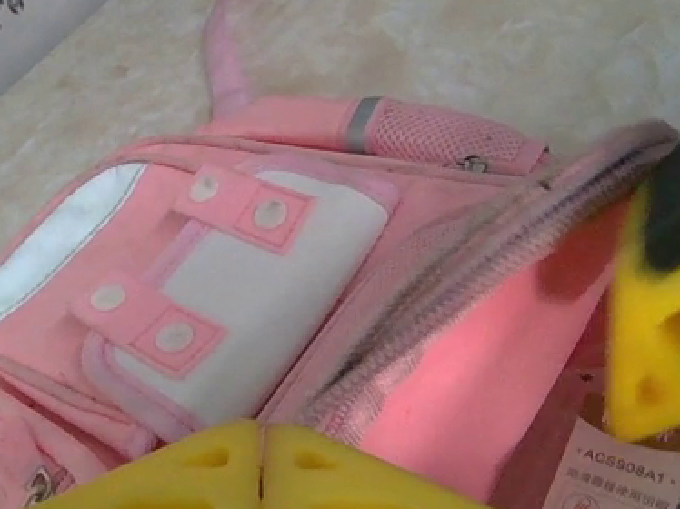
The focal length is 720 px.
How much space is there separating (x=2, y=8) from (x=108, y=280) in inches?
14.21

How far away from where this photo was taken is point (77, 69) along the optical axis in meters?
0.510

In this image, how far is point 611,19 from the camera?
1.376 ft

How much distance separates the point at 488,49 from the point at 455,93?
0.040 meters

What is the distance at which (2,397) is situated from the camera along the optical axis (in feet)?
0.782

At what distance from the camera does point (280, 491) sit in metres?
0.074

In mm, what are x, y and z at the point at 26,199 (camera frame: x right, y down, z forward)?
(-201, -35, 439)

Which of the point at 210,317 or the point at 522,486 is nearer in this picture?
the point at 522,486

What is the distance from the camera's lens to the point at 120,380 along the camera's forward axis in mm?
220

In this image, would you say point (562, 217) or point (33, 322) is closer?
point (562, 217)

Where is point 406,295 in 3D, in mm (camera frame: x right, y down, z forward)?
(11, 7, 121)

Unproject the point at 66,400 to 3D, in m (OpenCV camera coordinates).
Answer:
(-0.088, 0.047, 0.226)

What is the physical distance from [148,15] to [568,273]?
47.2 cm

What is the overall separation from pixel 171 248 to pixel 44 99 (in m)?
0.306

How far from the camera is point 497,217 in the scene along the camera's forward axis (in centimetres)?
12.2

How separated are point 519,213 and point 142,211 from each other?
0.651 feet

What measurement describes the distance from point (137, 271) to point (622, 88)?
10.76 inches

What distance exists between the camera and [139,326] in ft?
0.768

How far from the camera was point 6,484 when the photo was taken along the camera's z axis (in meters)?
0.216

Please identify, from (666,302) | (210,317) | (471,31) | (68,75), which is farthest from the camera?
(68,75)

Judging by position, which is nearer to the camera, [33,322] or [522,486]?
[522,486]

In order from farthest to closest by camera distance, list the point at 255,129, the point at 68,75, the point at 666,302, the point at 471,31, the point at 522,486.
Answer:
the point at 68,75 → the point at 471,31 → the point at 255,129 → the point at 522,486 → the point at 666,302

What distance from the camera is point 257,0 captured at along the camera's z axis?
0.511 m
